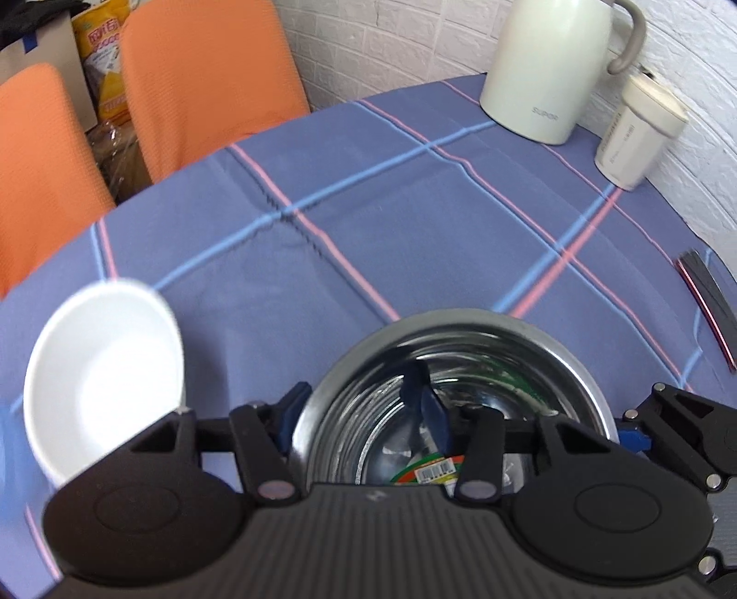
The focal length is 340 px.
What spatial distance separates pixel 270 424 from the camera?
0.325 ft

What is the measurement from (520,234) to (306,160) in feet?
0.630

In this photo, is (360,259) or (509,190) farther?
(509,190)

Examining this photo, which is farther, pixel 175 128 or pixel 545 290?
pixel 175 128

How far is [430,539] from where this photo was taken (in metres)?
0.048

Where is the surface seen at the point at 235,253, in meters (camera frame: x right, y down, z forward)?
(-0.099, -0.036, 0.217)

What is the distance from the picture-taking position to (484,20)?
15.04 inches

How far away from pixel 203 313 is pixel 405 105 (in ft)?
1.027

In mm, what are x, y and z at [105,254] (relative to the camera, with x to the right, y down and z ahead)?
(-218, -41, 204)

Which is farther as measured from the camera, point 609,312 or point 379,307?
point 609,312

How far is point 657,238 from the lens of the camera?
11.60 inches

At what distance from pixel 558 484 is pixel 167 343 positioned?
171 millimetres

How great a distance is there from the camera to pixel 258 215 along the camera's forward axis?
237mm

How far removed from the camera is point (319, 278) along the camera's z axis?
215 mm

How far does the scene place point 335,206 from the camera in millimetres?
248

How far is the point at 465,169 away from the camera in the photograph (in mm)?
292

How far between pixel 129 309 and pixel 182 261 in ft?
0.234

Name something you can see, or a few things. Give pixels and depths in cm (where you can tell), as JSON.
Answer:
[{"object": "counter", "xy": [414, 221], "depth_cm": 24.9}, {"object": "white bowl", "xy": [106, 382], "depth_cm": 15.5}, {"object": "yellow packet", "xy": [106, 50]}, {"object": "smaller cream canister", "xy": [640, 134], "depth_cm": 26.5}, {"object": "cream kettle", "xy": [547, 64], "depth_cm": 26.6}, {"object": "white brick wall", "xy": [392, 41], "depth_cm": 53.7}]
